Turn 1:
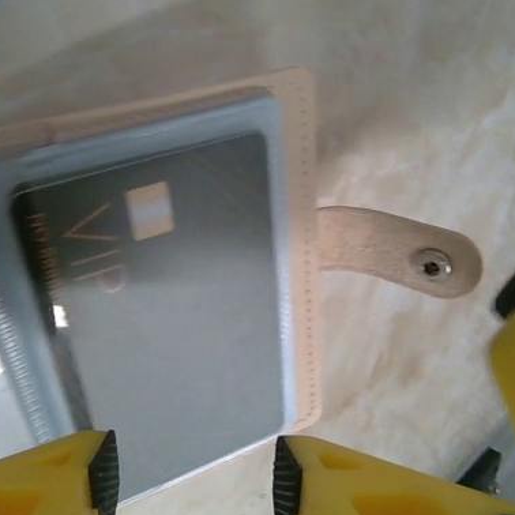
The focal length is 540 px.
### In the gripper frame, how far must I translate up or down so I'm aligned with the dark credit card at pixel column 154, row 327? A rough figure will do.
Up: 7 millimeters

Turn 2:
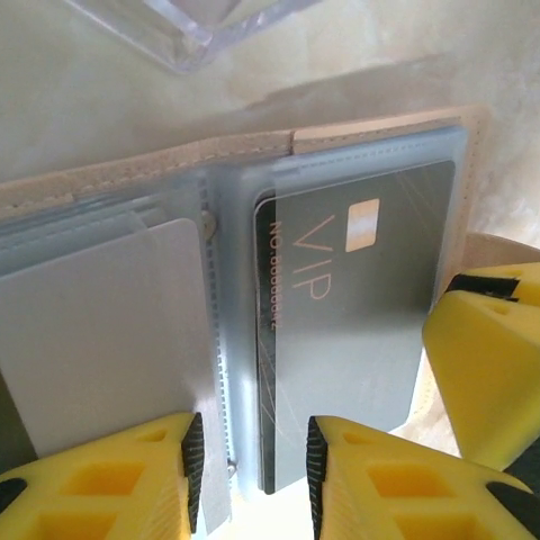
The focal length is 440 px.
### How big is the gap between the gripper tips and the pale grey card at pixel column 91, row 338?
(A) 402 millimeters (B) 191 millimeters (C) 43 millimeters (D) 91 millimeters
(C)

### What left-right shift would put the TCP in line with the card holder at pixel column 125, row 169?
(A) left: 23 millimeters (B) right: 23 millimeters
(A)

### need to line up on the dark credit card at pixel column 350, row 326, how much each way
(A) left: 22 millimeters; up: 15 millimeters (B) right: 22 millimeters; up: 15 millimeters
(B)

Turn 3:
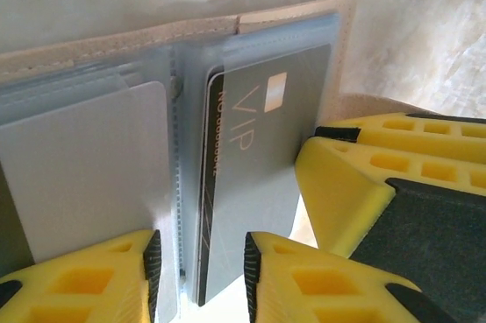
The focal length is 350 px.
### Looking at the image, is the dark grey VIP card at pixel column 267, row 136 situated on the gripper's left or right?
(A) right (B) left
(A)

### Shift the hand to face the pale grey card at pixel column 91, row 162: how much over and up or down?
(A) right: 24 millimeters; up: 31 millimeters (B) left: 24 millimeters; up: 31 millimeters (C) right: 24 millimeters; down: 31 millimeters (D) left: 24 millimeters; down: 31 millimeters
(B)

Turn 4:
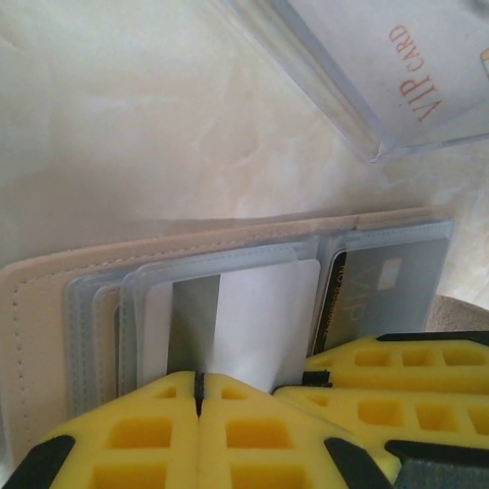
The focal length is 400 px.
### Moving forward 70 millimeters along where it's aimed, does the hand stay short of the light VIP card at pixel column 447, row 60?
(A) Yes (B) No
(B)

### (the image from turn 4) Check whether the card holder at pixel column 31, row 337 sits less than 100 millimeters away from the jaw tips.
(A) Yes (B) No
(A)

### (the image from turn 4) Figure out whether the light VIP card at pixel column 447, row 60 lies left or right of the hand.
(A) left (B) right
(B)

